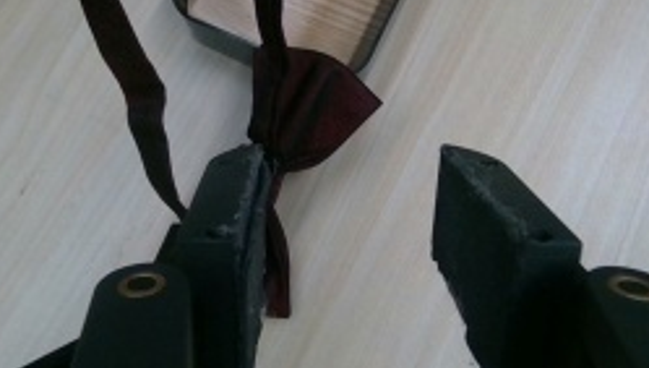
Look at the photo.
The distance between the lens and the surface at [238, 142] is 0.27 m.
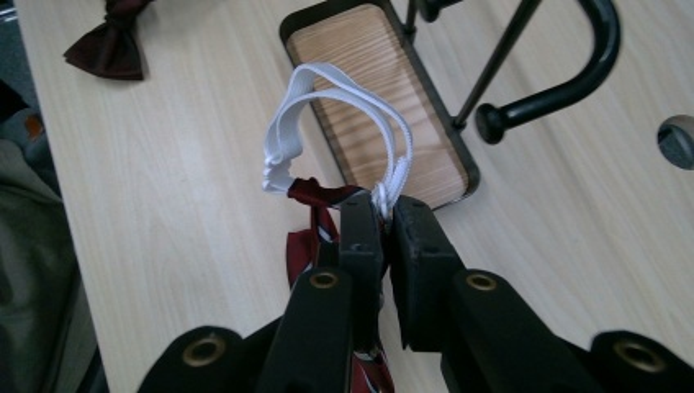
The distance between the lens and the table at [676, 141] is 0.31 m.
